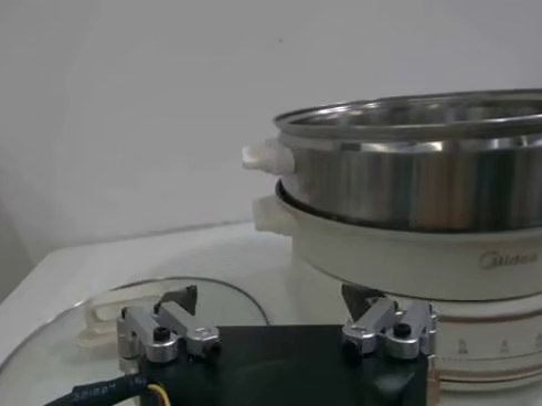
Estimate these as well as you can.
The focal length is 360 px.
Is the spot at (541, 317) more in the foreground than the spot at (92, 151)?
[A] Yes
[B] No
[A]
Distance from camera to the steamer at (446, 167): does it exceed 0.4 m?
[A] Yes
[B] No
[B]
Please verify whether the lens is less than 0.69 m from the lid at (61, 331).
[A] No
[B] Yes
[B]
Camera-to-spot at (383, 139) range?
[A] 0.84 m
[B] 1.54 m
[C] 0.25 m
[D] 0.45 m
[C]
